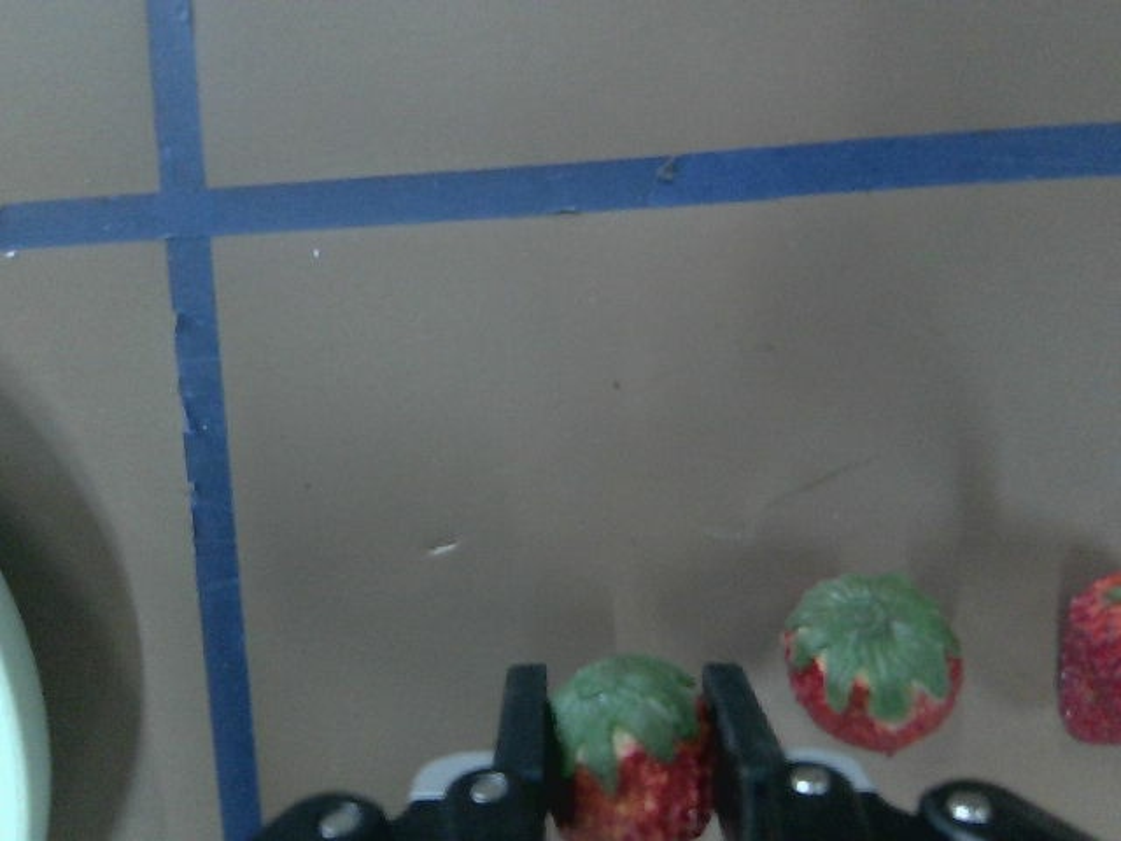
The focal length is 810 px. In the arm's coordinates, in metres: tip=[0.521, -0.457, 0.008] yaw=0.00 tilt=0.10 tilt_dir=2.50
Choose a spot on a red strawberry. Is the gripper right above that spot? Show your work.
Red strawberry: pixel (1092, 635)
Where the gripper would land: (625, 715)
Offset right in the picture ≈ 0.085 m
Offset up in the picture ≈ 0.019 m
Picture right, in the arm's axes = (cos(yaw), sin(yaw)) = (cos(0.00), sin(0.00)) = (1.000, 0.000)
Picture up, in the arm's axes = (-sin(yaw), cos(yaw)) = (0.000, 1.000)
Move = offset right × picture right + offset up × picture up = 0.085 × (1.000, 0.000) + 0.019 × (0.000, 1.000) = (0.085, 0.019) m
New position = tip + move = (0.521, -0.457) + (0.085, 0.019) = (0.606, -0.438) m
Distance to move = √(0.085² + 0.019²) = 0.087 m
Lined up (within 0.02 m)? 0.087 ≥ 0.02, so no
